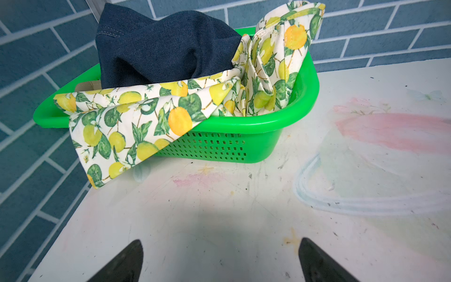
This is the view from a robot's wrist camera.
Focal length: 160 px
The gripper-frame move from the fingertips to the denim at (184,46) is 49 mm left, 106 mm up and 179 mm forward.
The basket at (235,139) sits 102 mm from the gripper's fingertips.
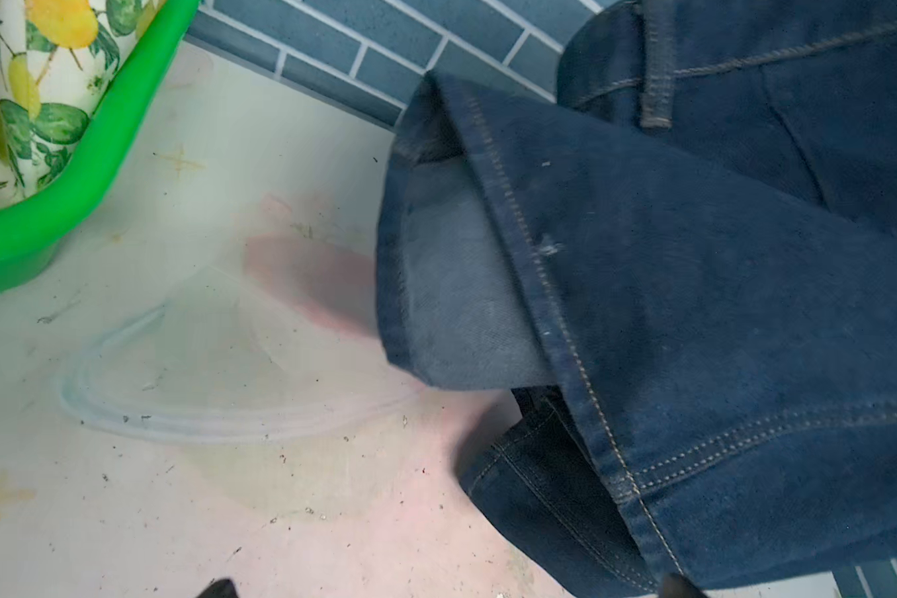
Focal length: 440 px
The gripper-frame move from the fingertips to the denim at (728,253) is 108 mm right, 32 mm up and 102 mm forward.
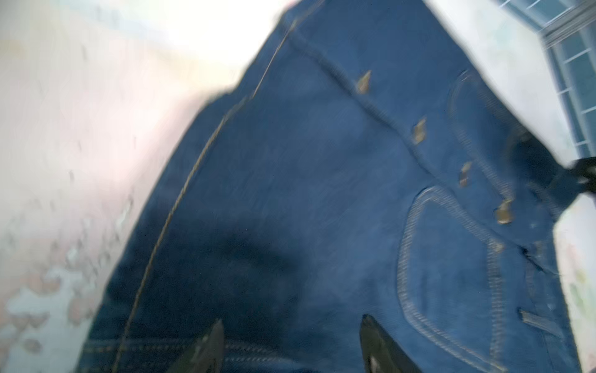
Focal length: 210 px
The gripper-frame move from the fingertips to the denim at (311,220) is 13 mm right, 6 mm up and 63 mm forward.
